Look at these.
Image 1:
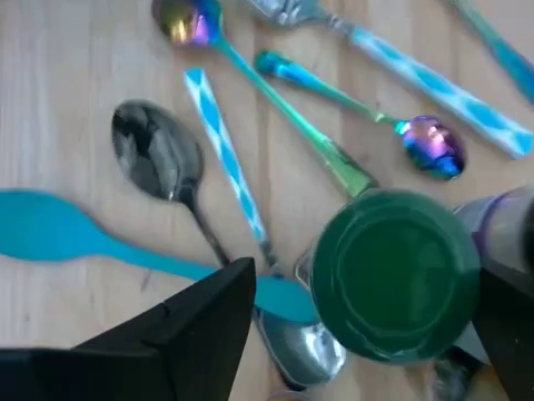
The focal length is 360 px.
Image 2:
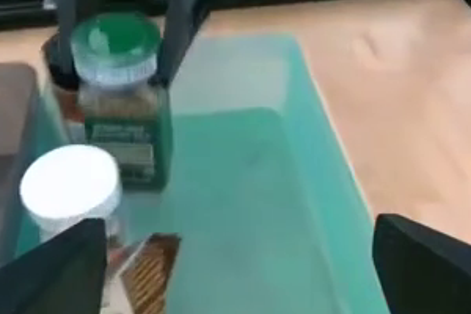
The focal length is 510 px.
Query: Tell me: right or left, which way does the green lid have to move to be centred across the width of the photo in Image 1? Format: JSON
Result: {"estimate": "left"}
